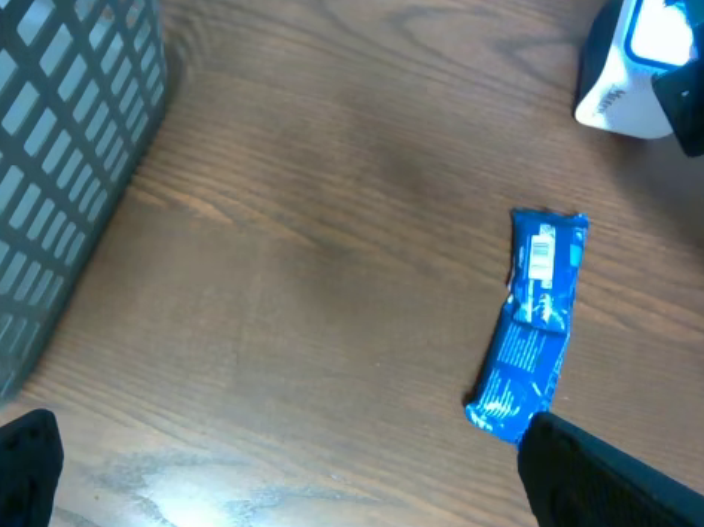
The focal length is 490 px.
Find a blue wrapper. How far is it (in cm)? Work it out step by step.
Position in the image: (532, 326)
Opposite edges: (501, 437), (556, 213)
Apparent span = √((556 − 501)² + (437 − 213)²) = 231 px
Real span ≈ 19.0 cm
Depth = focal length × real span ÷ apparent span = 490 × 19.0 ÷ 231 = 40.3 cm
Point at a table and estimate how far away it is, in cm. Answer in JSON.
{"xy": [299, 222], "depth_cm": 42.2}
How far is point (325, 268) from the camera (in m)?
0.412
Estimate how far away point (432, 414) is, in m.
0.381
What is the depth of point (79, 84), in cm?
27.5
